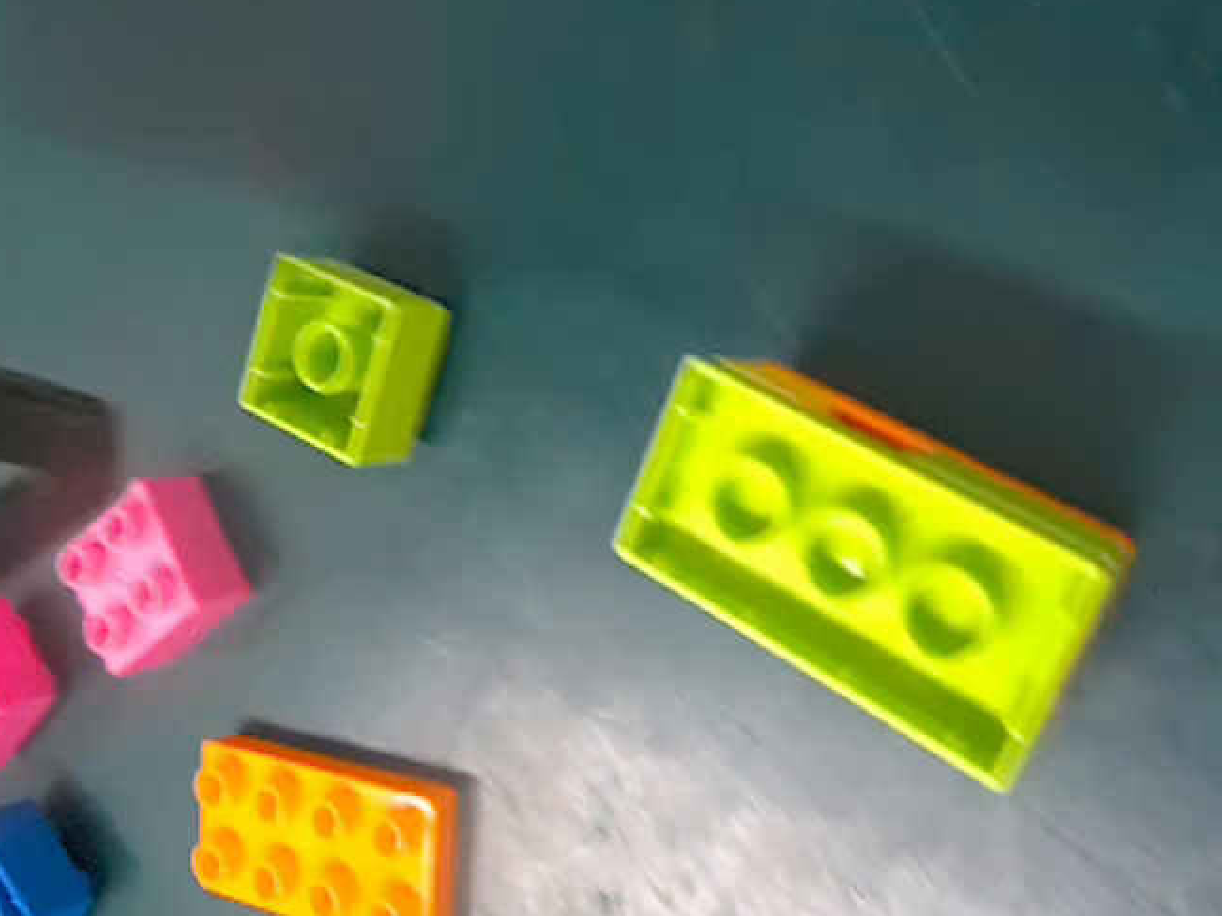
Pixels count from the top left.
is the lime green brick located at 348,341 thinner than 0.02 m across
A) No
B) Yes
A) No
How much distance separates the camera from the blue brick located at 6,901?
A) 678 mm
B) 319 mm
B) 319 mm
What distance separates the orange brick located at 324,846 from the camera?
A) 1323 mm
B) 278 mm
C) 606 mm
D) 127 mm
B) 278 mm
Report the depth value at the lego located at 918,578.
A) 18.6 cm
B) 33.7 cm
A) 18.6 cm
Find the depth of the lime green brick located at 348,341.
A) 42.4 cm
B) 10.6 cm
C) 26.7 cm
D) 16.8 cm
C) 26.7 cm
